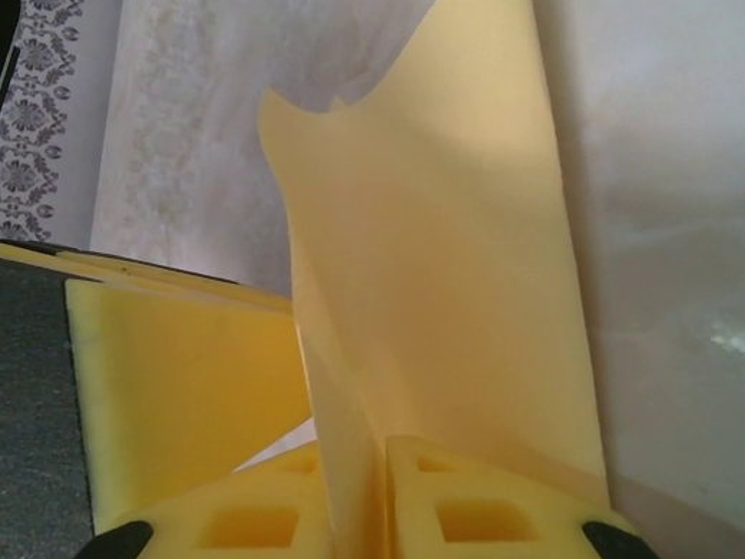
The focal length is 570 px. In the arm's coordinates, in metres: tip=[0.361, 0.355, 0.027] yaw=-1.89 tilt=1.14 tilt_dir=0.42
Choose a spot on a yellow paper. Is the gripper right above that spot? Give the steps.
Yellow paper: pixel (439, 311)
Where the gripper would land: (452, 458)
Gap right in the picture: about 0.003 m
Gap up in the picture: about 0.026 m
Picture right, in the arm's axes = (cos(yaw), sin(yaw)) = (cos(-1.89), sin(-1.89)) = (-0.314, -0.949)
Picture up, in the arm's axes = (-sin(yaw), cos(yaw)) = (0.949, -0.314)
Move = gap right * picture right + gap up * picture up = 0.003 * (-0.314, -0.949) + 0.026 * (0.949, -0.314) = (0.024, -0.011) m
Target = tip + move = (0.361, 0.355) + (0.024, -0.011) = (0.385, 0.344) m
Length of the move = sqrt(0.024^2 + (-0.011)^2) = 0.026 m
Lined up (within 0.02 m)? 0.026 >= 0.02, so no
